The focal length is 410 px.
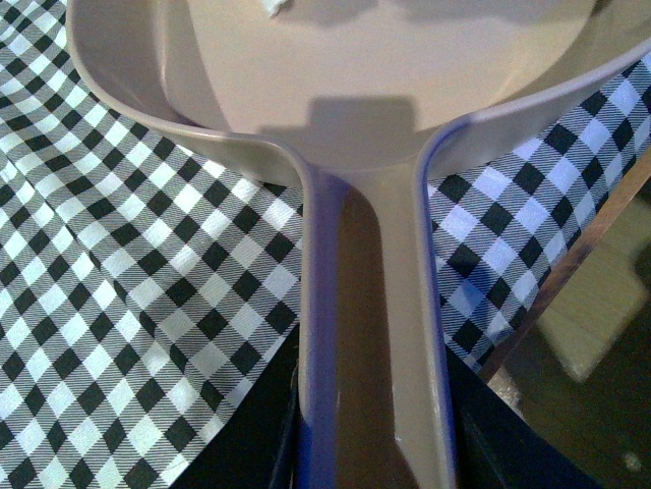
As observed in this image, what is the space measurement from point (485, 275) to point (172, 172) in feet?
0.479

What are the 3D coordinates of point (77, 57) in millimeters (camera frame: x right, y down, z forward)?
(-85, -66, 139)

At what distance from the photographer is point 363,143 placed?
0.161 metres

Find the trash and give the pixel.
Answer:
(273, 6)

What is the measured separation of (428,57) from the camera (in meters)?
0.170

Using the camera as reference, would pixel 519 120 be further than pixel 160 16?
No

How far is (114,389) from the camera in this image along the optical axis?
6.56 inches

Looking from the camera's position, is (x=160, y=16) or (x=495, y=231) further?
(x=160, y=16)

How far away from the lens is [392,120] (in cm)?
16.2

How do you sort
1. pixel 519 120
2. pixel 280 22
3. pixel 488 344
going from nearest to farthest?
pixel 519 120 → pixel 488 344 → pixel 280 22

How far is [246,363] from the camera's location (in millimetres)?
157

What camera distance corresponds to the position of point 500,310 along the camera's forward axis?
154 mm

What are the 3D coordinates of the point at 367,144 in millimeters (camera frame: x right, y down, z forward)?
(17, -42, 160)

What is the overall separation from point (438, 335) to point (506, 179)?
0.105 meters

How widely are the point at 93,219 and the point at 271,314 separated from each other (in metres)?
0.099

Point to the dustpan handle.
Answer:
(371, 337)

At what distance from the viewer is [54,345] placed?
0.587ft

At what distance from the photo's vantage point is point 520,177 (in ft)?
0.515
